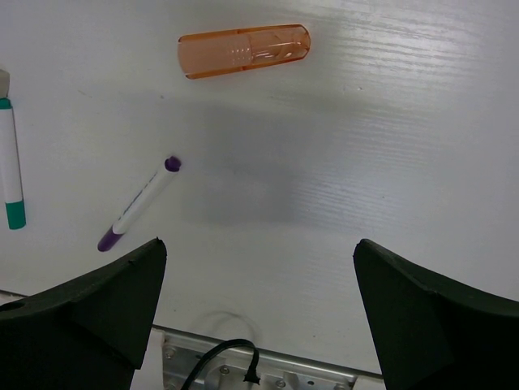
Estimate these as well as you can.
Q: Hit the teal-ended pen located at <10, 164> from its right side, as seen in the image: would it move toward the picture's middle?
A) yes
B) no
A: B)
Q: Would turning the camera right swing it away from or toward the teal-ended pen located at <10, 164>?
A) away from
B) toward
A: A)
